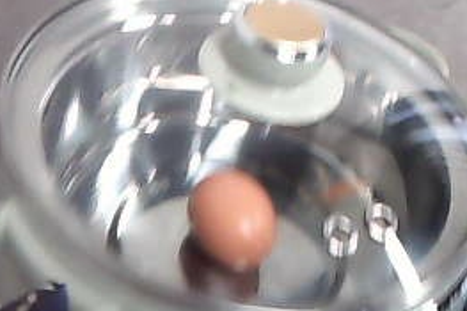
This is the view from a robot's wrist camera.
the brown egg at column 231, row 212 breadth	5 cm
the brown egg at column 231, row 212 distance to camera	43 cm
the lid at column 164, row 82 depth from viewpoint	46 cm
